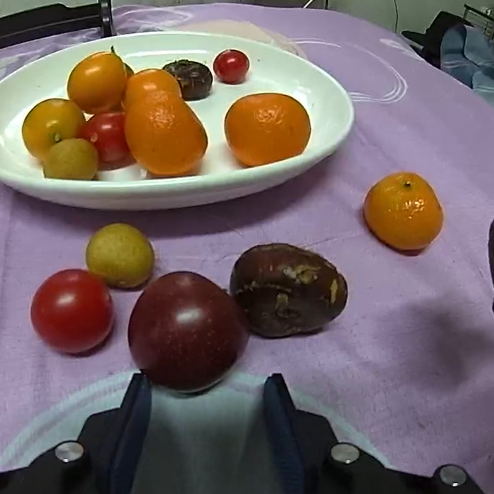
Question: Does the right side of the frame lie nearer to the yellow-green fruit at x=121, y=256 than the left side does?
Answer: no

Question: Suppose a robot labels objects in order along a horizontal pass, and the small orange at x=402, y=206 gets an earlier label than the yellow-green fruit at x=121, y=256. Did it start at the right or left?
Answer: right

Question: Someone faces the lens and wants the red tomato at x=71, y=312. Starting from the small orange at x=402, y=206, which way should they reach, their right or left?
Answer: right

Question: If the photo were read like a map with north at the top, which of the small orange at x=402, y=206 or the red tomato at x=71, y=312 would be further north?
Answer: the small orange

